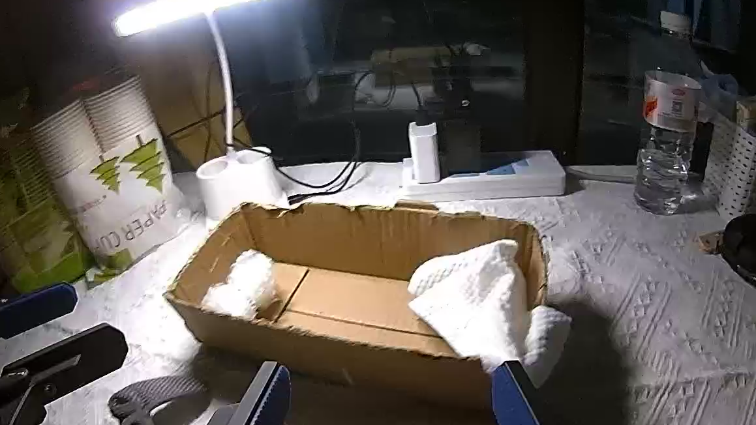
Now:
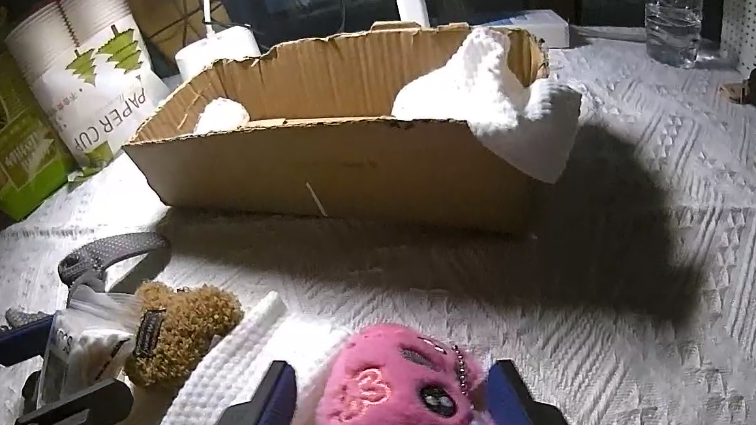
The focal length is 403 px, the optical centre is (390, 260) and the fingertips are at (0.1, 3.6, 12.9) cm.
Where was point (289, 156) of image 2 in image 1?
[328, 351]
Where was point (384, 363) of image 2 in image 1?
out of view
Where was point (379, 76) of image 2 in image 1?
[397, 247]
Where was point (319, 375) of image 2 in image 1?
out of view
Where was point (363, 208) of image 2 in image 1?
[385, 386]
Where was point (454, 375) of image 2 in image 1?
out of view
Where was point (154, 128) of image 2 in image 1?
[190, 273]
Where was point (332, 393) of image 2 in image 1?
out of view
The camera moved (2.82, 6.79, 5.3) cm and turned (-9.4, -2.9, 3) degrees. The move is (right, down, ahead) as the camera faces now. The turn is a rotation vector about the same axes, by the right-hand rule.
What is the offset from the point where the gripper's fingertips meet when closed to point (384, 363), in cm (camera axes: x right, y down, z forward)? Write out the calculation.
Match in image 1: out of view, so can't triangulate
Estimated depth ≈ 11.3 cm
Right of the camera = (x - centre x) · depth / focal length = (384 - 390) · 11.3 / 403 = -0.2 cm
Down from the camera = (y - centre y) · depth / focal length = (363 - 260) · 11.3 / 403 = 2.9 cm
Offset = (right, down, depth) - fingertips = (-0.2, 2.9, 11.3) - (0.1, 3.6, 12.9) = (-0.3, -0.7, -1.6) cm
Between the fingers? maybe
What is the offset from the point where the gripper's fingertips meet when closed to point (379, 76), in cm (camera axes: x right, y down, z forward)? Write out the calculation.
Match in image 1: (397, 247)
Lens distortion: too large to triangulate
Estimated depth ≈ 26.7 cm
Right of the camera ≈ -0.8 cm
Down from the camera ≈ -13.2 cm
Offset = (right, down, depth) - fingertips = (-0.8, -13.2, 26.7) - (0.1, 3.6, 12.9) = (-0.9, -16.8, 13.8) cm
Between the fingers? no
